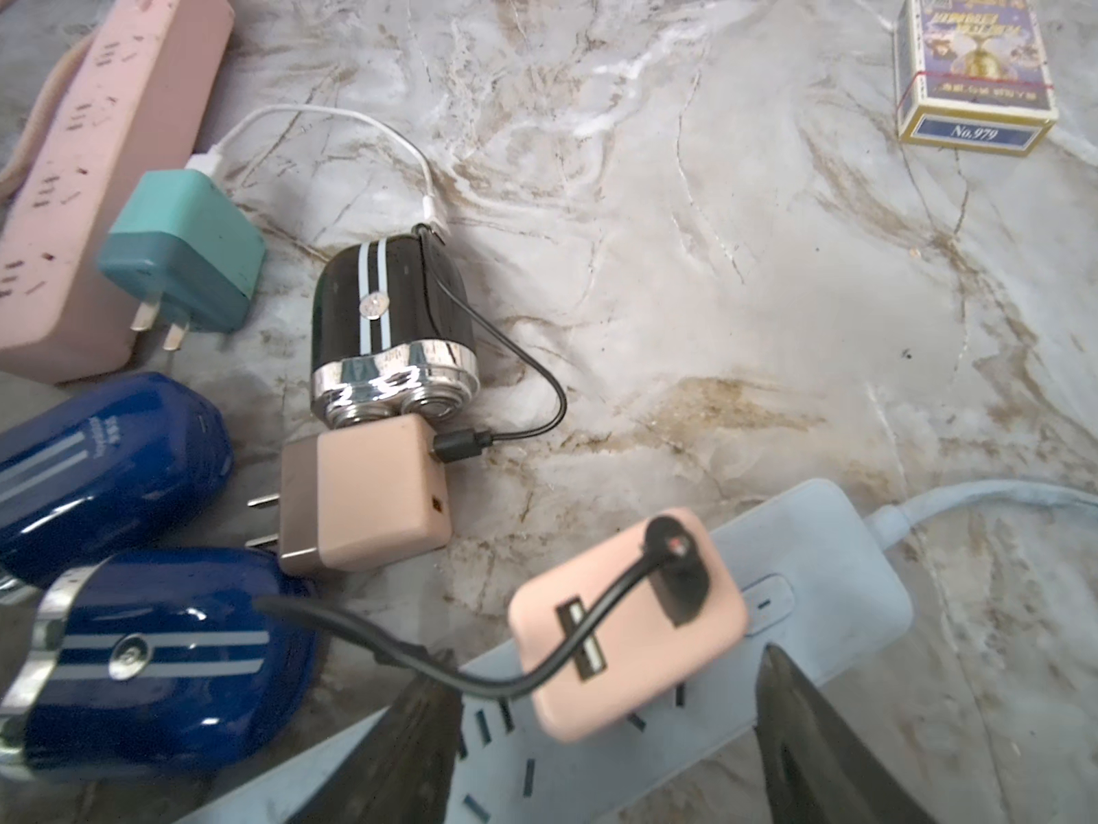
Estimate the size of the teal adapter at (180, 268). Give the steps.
Real span ≈ 5.8 cm
Opposite edges: (144, 329), (225, 195)
Span in the image = sqrt((225 - 144)^2 + (329 - 195)^2) = 157 px
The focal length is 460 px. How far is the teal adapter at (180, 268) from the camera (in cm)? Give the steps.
Depth = focal length * real span / span in the image = 460 * 5.8 / 157 = 17.0 cm
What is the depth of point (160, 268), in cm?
16.4
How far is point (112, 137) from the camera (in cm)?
19.9
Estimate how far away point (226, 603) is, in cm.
12.9
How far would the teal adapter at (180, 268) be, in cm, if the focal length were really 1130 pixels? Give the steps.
Depth = focal length * real span / span in the image = 1130 * 5.8 / 157 = 41.7 cm
